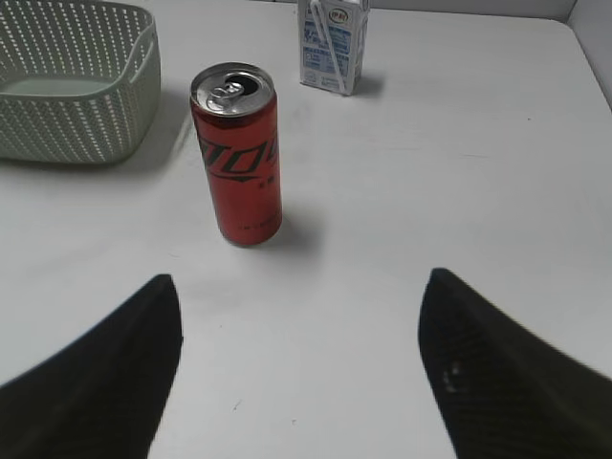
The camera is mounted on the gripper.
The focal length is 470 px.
depth to pixel (163, 166): 44.7 centimeters
larger camera distance pixel (240, 172) or pixel (24, 190): pixel (24, 190)
spatial distance pixel (240, 172) to pixel (258, 110): 4.9 centimeters
pixel (38, 404) vs pixel (229, 410) closest: pixel (38, 404)
estimated depth of pixel (258, 110): 28.6 centimeters
pixel (569, 130) camera range: 47.8 centimeters
